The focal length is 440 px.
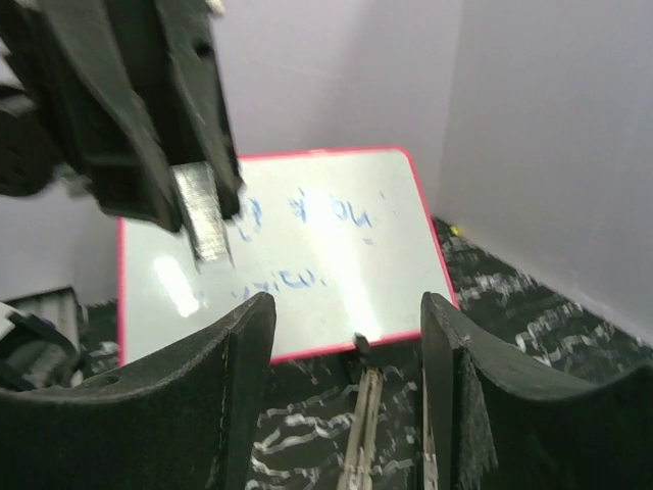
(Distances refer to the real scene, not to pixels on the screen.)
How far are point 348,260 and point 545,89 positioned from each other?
0.459 m

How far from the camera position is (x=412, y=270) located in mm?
604

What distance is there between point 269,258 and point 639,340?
1.852 feet

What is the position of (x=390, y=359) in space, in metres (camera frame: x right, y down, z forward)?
(0.087, 0.155, 0.592)

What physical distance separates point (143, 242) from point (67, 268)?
22.5 centimetres

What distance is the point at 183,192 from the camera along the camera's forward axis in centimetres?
16.0

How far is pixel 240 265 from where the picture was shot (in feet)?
1.900

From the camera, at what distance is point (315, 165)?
65.9 centimetres

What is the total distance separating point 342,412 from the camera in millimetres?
513

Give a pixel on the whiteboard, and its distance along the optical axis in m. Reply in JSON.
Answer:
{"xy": [334, 245], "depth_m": 0.607}

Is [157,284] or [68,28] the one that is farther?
[157,284]

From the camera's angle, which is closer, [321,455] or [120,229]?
[321,455]

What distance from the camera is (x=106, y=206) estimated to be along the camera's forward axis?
7.87 inches

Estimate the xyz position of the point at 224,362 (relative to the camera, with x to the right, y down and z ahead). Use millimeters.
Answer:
(-22, 25, 97)

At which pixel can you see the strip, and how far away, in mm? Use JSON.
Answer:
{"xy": [203, 211], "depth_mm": 160}

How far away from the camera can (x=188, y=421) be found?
7.8 centimetres

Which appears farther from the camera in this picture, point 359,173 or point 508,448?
point 359,173

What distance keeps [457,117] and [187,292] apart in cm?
65.2

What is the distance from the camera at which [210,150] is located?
0.171 meters
